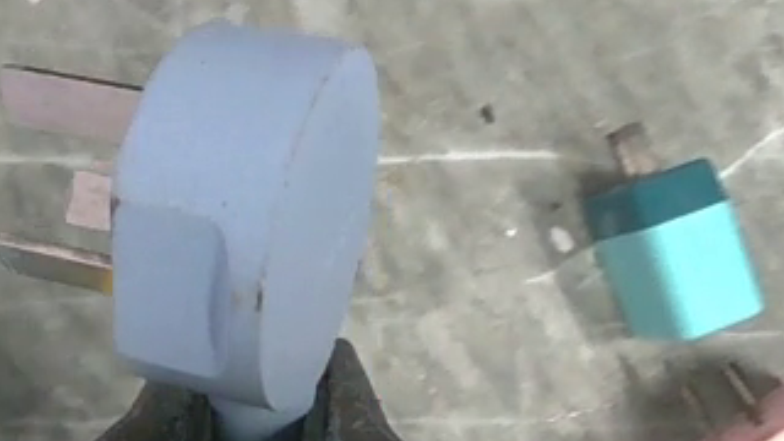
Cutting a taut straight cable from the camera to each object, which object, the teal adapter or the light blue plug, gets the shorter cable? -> the light blue plug
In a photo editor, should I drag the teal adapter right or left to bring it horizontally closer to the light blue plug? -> left
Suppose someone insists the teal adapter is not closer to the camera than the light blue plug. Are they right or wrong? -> right
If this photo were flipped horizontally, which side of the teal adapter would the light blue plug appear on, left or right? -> right
